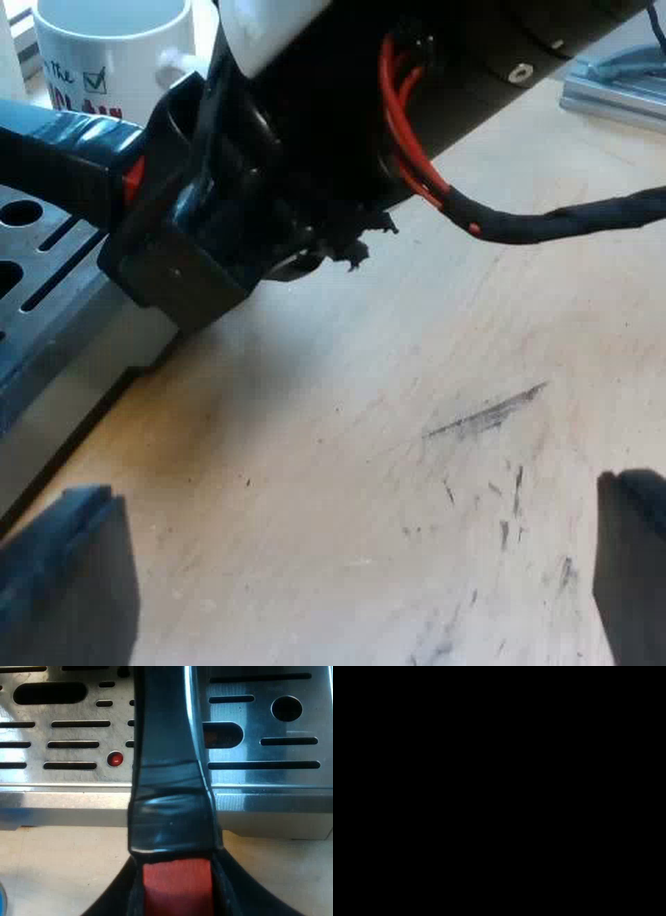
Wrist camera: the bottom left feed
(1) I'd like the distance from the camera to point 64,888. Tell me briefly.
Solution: It's about 24.6 centimeters away.
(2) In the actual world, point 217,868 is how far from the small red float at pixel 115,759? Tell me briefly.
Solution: ~14.2 centimeters
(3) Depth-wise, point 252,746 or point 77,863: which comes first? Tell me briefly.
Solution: That's point 252,746.
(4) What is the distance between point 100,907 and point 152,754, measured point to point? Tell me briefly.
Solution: My estimate is 4.4 centimeters.
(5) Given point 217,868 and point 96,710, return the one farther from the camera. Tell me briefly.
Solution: The farther one is point 96,710.
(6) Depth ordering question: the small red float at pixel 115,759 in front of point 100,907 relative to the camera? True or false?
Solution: false
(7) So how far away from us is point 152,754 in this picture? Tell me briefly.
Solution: Estimated at 9.4 centimeters.
